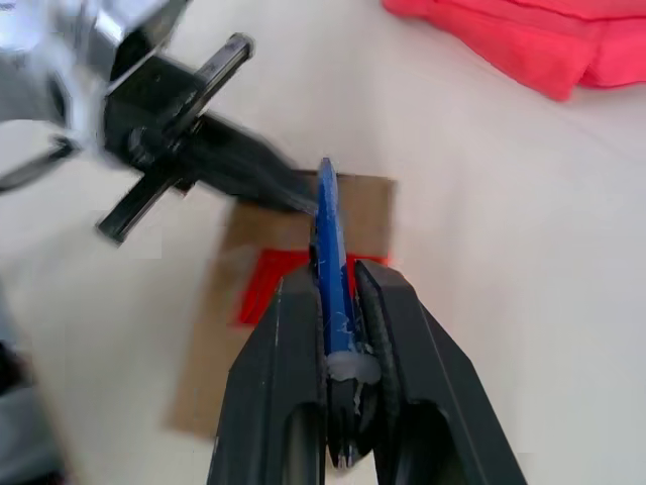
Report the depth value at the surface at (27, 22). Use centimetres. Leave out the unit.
16.0
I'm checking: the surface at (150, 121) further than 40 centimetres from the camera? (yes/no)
no
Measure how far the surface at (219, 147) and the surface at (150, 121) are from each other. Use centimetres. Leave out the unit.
2.9
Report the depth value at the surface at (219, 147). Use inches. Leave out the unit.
6.9
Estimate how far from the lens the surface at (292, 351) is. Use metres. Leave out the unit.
0.062
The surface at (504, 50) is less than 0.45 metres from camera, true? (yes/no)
yes
